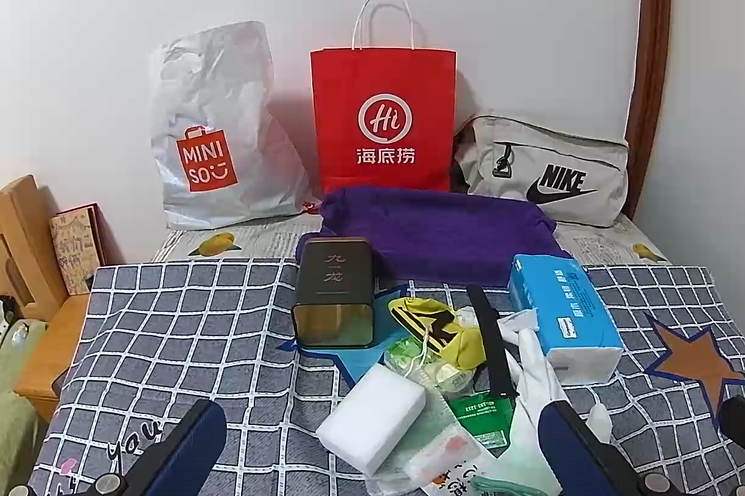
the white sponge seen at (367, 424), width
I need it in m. 0.054 metres
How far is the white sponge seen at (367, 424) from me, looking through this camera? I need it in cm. 27.1 centimetres
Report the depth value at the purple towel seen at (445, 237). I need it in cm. 55.2 centimetres
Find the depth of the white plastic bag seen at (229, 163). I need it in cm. 49.2 centimetres
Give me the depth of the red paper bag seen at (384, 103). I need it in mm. 535 millimetres
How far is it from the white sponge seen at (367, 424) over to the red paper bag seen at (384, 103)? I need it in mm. 482 millimetres
